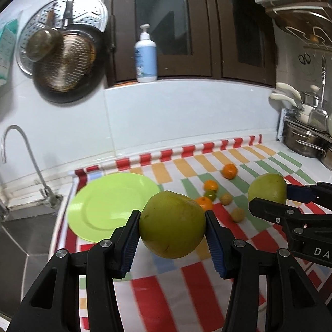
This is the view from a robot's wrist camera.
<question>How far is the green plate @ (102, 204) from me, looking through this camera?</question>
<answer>~0.339 m</answer>
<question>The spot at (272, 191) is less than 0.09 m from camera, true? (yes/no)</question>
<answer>no</answer>
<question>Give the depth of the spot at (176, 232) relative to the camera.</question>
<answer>~0.087 m</answer>
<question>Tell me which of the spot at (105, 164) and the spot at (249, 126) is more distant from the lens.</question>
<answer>the spot at (249, 126)</answer>
